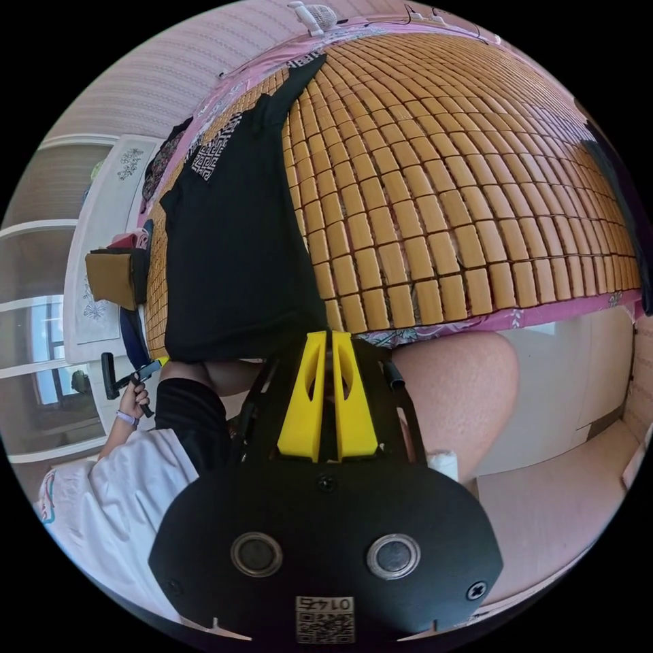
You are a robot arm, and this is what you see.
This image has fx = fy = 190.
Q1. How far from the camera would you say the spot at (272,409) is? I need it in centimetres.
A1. 7.0 cm

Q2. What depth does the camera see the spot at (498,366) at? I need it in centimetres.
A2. 12.4 cm

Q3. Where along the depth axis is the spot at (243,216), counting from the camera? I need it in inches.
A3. 9.0 in

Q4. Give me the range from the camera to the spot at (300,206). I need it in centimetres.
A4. 18.8 cm

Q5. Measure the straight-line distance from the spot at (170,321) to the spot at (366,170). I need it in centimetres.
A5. 48.2 cm

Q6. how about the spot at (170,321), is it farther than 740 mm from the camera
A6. no

